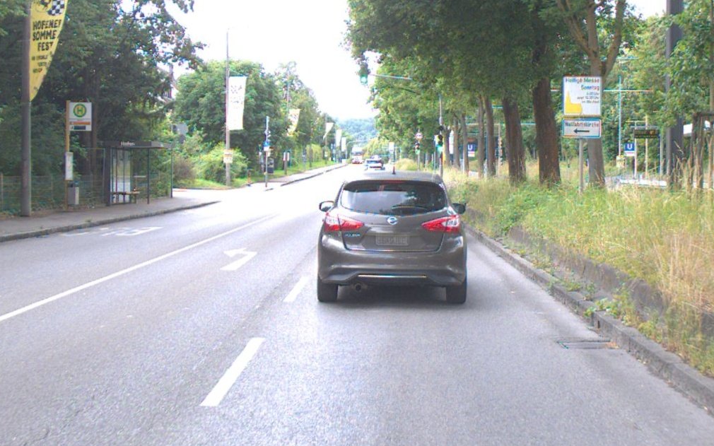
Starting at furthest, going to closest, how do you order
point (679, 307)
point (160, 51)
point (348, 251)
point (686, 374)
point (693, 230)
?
point (160, 51) → point (348, 251) → point (693, 230) → point (679, 307) → point (686, 374)

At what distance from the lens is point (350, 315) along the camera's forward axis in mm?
12347

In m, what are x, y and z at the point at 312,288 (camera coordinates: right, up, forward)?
(-0.58, -0.81, 14.96)

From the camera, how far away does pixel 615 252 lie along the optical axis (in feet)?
44.6

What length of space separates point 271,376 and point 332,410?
1.36 metres

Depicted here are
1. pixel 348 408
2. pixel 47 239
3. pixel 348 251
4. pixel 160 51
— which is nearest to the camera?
pixel 348 408

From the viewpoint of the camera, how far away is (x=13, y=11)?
33611 mm

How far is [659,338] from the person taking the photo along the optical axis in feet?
31.5

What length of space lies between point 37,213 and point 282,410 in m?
29.9

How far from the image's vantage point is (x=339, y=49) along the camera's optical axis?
33.9 metres

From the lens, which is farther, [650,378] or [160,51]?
[160,51]

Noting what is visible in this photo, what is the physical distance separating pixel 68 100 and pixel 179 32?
20.4 ft

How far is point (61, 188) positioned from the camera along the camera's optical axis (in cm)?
4048

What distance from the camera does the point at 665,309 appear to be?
10.6m

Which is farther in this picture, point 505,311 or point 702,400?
point 505,311

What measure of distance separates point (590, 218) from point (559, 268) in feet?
4.70

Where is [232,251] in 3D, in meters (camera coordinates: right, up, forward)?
(-2.27, -0.50, 21.13)

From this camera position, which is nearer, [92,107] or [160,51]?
[92,107]

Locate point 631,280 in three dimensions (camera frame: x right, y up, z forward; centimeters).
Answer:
(296, -59, 1221)

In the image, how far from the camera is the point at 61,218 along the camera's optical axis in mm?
35157

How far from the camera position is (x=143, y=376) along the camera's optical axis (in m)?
8.48

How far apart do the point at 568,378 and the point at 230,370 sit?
2.55 meters

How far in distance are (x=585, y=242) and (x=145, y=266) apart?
6957mm
